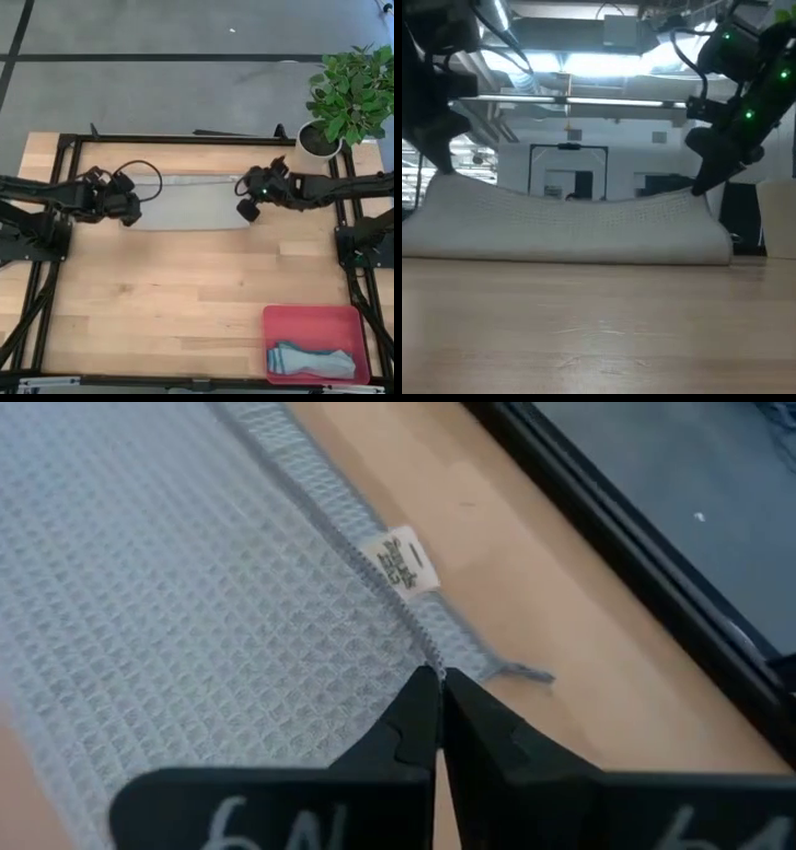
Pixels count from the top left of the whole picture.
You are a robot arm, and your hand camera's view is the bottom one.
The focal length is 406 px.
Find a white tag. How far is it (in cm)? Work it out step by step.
Position in the image: (399, 560)
Edges: (383, 532), (415, 594)
Size in the image = √((415 − 383)² + (594 − 532)²) = 70 px
Physical size ≈ 4.3 cm
Depth = focal length × physical size ÷ size in the image = 406 × 4.3 ÷ 70 = 24.9 cm
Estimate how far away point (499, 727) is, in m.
0.072
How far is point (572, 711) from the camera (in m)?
0.222
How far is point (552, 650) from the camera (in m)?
0.235
